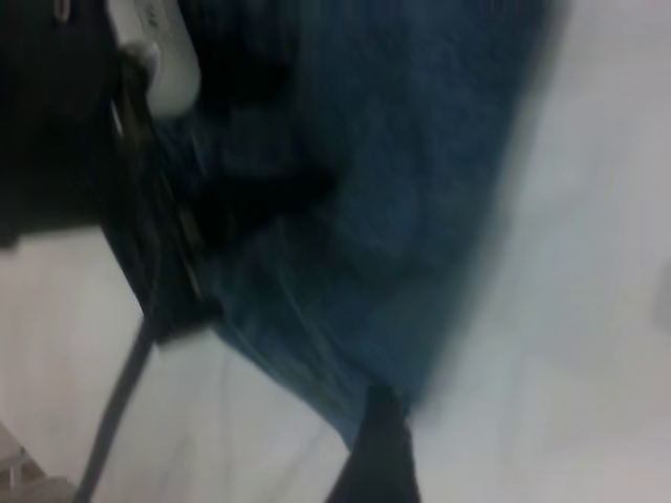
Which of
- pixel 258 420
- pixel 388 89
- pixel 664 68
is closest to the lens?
pixel 664 68

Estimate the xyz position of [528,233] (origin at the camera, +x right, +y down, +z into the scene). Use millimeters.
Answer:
(68, -8, 220)

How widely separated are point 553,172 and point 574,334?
0.180 feet

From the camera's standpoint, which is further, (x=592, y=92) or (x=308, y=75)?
(x=308, y=75)

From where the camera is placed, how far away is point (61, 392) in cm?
55.5

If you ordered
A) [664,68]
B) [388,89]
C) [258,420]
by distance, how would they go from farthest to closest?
[258,420] > [388,89] > [664,68]

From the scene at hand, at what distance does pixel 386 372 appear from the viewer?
280 mm

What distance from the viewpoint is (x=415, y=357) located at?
0.27m

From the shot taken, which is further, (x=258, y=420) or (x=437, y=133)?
(x=258, y=420)

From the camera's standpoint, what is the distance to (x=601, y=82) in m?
0.20

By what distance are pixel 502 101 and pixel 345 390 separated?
150 millimetres

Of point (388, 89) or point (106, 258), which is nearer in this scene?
point (388, 89)

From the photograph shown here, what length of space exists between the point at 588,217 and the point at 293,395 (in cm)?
18.1

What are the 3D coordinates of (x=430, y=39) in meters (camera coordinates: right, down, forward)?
(0.035, -0.077, 0.225)

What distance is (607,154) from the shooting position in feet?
0.65

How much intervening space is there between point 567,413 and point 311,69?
16.4 centimetres

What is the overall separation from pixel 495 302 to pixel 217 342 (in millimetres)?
189

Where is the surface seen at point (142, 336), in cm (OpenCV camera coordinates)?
(-12.8, 5.5, 43.8)

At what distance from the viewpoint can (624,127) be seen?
0.19m

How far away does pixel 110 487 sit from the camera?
51.3 cm

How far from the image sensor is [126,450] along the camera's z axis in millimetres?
482

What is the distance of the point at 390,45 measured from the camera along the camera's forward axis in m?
0.24

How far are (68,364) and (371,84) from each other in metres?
0.40
